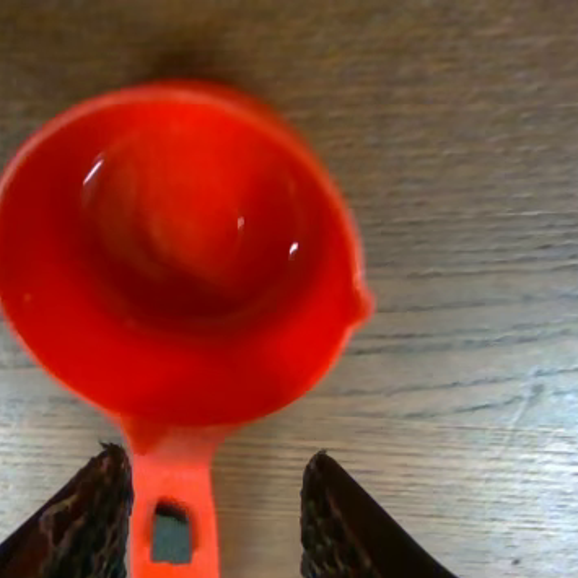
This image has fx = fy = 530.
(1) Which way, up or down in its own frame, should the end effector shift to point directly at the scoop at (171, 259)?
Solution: Up
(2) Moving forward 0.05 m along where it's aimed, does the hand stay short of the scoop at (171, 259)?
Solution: No
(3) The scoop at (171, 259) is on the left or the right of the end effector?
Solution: left
